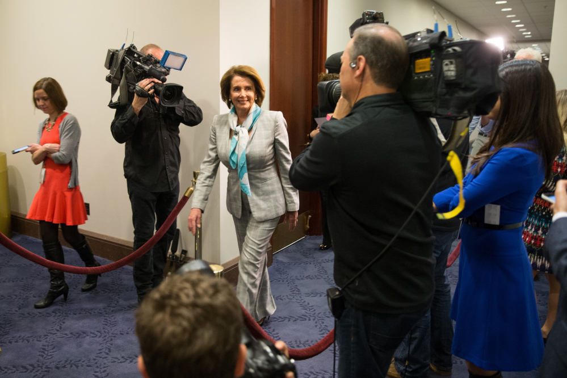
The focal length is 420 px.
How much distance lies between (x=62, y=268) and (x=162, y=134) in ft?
3.44

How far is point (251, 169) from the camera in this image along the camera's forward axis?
252 cm

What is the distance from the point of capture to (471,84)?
108 cm

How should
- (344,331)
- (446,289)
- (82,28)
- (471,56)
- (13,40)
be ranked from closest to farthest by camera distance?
(471,56) < (344,331) < (446,289) < (82,28) < (13,40)

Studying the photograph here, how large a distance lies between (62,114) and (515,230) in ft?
10.1

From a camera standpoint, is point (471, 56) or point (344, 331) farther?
point (344, 331)

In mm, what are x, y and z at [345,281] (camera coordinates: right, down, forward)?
(187, 279, 1263)

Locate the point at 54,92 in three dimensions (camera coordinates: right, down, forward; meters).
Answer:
(-1.68, -0.70, 3.05)

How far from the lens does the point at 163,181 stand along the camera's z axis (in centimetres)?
288

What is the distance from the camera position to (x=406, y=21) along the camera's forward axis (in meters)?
7.03

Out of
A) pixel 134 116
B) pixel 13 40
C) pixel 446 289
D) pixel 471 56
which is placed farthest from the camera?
pixel 13 40

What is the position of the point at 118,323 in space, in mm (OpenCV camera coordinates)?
(-1091, 891, 2756)

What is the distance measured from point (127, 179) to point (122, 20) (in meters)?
1.44

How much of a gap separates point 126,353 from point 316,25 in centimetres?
356

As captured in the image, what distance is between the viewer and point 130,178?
113 inches

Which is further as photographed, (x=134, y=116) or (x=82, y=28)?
(x=82, y=28)

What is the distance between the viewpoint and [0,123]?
15.8 feet

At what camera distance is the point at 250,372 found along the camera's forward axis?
0.88 meters

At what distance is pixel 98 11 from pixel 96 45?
28cm

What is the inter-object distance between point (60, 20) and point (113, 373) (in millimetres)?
3307

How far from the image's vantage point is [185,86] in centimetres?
325

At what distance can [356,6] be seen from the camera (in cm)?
516

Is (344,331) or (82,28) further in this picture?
(82,28)
